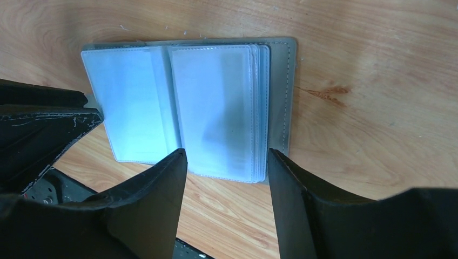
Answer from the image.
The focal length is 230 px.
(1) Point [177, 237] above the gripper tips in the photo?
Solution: No.
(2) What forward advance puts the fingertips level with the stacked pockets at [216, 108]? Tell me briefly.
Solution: It's 2.6 centimeters.
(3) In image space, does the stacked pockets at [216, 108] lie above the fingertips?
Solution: Yes.
